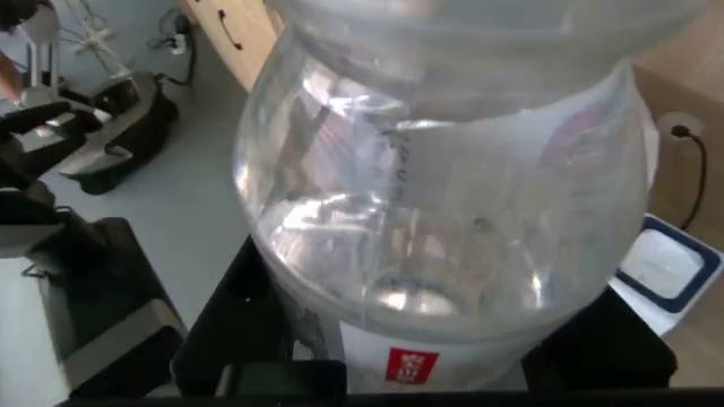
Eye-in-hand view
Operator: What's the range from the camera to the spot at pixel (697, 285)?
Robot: 0.393 metres from the camera.
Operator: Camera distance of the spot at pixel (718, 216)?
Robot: Maybe 0.492 metres.
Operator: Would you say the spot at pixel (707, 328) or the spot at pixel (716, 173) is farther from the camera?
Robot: It would be the spot at pixel (716, 173).
